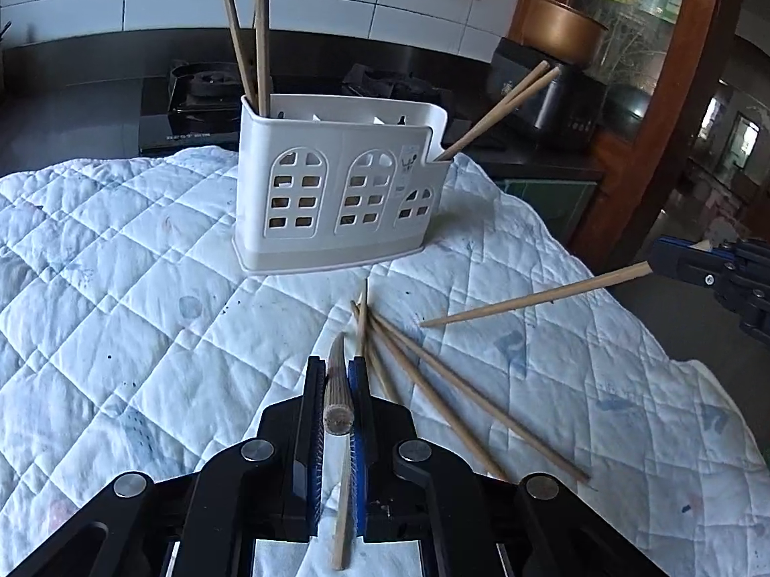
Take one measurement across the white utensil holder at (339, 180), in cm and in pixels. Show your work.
Real size ≈ 15.5 cm
Edges: (340, 266), (345, 96)
Apparent size = √((345 − 340)² + (266 − 96)²) = 170 px
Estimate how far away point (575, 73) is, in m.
0.792
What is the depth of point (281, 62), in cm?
96.5
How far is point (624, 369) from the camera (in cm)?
33.7
